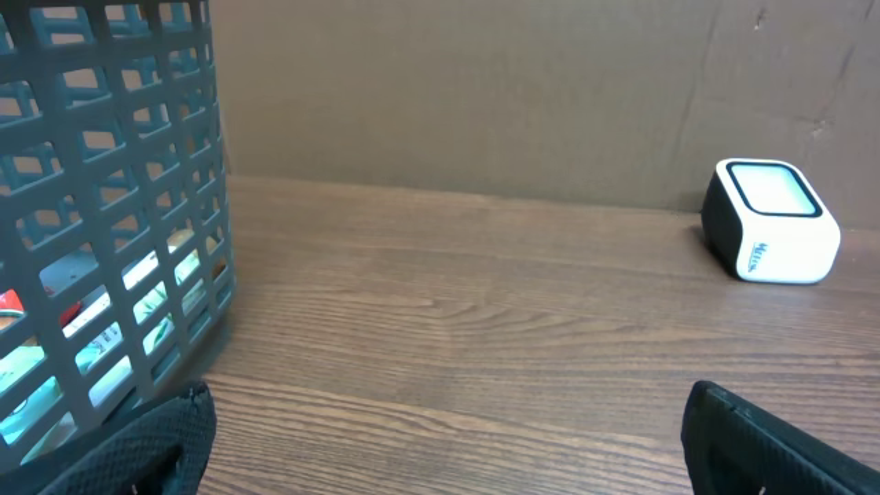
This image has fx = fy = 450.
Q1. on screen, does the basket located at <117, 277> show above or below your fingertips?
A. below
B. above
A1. B.

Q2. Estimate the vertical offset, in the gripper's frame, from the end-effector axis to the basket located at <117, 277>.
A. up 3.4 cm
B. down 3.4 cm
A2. B.

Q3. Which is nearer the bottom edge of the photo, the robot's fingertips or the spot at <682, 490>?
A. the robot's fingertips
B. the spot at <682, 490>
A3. B.

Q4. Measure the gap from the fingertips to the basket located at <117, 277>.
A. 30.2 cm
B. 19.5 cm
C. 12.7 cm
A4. B.

